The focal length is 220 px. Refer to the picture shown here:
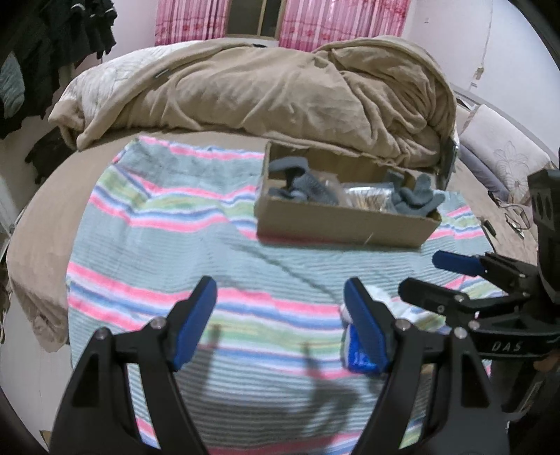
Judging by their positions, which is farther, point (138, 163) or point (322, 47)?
point (322, 47)

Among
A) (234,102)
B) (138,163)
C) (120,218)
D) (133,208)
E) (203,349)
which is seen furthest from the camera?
(234,102)

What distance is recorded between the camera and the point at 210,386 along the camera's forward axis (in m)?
0.111

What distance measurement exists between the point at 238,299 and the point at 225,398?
97 millimetres

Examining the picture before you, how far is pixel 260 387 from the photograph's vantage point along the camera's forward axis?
0.118 m

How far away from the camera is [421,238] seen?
266 mm

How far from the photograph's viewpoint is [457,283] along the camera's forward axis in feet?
0.804

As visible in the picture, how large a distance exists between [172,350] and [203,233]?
18.8cm

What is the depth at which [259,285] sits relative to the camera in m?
0.206

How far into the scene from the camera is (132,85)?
1.105 ft

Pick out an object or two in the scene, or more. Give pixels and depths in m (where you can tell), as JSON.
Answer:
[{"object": "beige duvet", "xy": [273, 91], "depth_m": 0.429}, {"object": "pillow", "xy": [504, 154]}, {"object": "striped towel", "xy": [168, 245], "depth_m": 0.235}, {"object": "cardboard box", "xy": [343, 224], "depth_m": 0.239}]

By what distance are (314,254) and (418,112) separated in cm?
56.2

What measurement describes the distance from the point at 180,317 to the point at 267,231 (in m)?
0.177

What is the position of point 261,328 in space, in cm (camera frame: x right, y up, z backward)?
(-1.4, -8.8, -17.2)

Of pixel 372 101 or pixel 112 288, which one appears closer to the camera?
pixel 112 288

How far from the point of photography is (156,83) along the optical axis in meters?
0.377

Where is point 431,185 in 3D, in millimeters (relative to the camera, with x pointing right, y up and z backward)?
(493, 134, -554)

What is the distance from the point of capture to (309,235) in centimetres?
25.4
